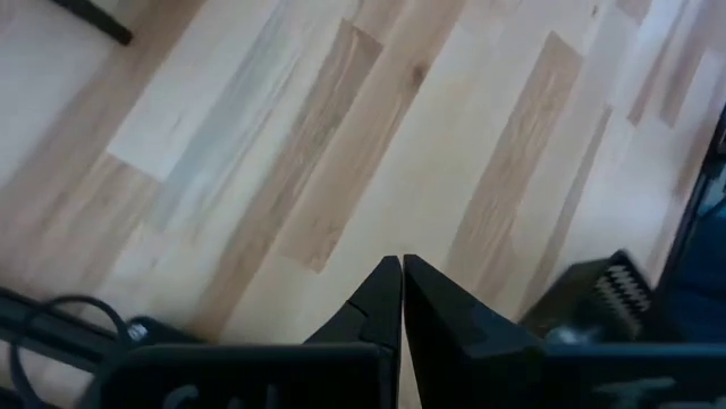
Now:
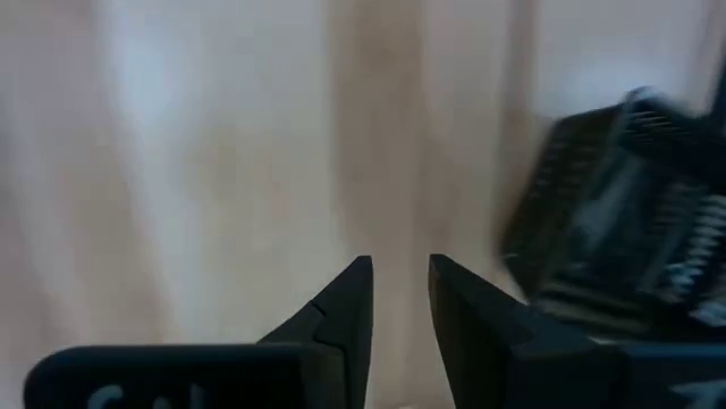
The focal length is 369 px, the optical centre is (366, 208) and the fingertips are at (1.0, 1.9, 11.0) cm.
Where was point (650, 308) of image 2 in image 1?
out of view
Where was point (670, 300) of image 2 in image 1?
out of view
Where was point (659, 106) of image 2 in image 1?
[629, 263]
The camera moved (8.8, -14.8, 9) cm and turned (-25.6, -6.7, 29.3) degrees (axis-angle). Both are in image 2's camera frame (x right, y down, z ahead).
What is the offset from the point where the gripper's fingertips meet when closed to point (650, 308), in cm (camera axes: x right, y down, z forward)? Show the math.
In image 1: out of view, so can't triangulate
Estimated depth: about 26.1 cm
Right of the camera: about 20.4 cm
Down from the camera: about 7.2 cm
From the fingertips = (right, down, depth) - fingertips = (20.4, 7.2, 26.1) - (1.0, 1.9, 11.0) = (19.4, 5.3, 15.1) cm
Between the fingers? no
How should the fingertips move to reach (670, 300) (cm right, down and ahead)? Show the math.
In image 1: out of view, so can't triangulate
Estimated depth: about 25.5 cm
Right of the camera: about 21.4 cm
Down from the camera: about 6.5 cm
From the fingertips = (right, down, depth) - fingertips = (21.4, 6.5, 25.5) - (1.0, 1.9, 11.0) = (20.4, 4.6, 14.5) cm
Between the fingers? no
